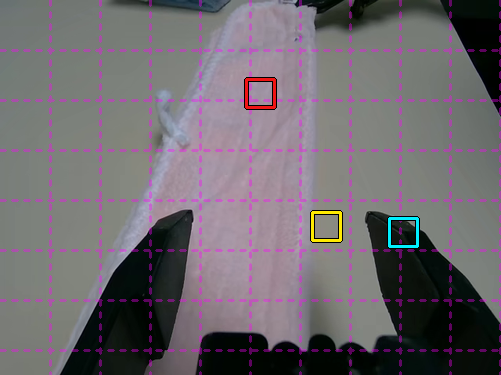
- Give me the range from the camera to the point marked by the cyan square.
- about 9.5 cm
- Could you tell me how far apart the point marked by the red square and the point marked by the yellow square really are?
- about 14.2 cm
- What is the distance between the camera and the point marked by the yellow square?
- about 20.7 cm
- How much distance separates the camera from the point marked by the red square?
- about 28.2 cm
